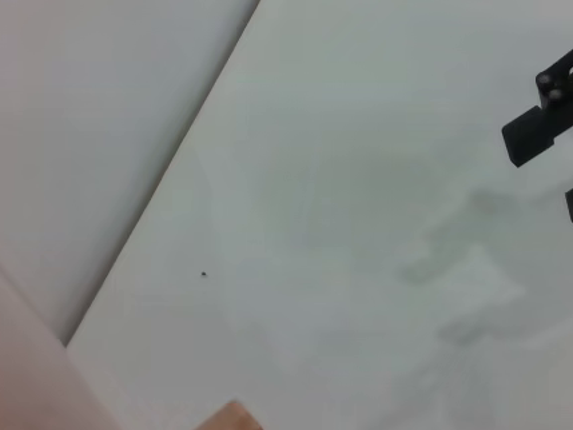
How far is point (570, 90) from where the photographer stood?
291 millimetres

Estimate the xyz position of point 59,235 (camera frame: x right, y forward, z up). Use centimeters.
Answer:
(-11.7, 42.5, -1.1)

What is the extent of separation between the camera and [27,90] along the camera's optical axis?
0.388 m

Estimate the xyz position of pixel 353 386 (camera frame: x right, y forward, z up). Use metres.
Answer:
(0.032, 0.386, -0.082)

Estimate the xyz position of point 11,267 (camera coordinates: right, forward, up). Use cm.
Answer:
(-13.0, 39.3, -2.5)

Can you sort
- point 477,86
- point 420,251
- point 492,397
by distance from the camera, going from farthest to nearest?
point 477,86
point 420,251
point 492,397

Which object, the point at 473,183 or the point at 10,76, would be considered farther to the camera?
the point at 473,183

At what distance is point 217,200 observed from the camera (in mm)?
477

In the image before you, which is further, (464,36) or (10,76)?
(464,36)

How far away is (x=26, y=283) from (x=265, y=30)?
0.856 feet

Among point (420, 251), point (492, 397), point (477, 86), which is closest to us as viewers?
point (492, 397)

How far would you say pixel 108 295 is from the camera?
44.4cm

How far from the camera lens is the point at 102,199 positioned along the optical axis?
0.456m

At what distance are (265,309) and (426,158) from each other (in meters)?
0.133

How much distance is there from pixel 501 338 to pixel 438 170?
0.115 m

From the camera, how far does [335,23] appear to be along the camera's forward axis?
0.565m

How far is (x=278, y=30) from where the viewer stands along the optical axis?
1.874 ft

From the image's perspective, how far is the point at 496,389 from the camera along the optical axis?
37.3 centimetres

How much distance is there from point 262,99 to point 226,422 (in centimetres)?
32.0

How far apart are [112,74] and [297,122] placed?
0.118 m

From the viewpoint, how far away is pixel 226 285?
437mm

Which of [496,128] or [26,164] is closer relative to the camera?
[26,164]

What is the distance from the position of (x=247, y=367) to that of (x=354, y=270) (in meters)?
0.077
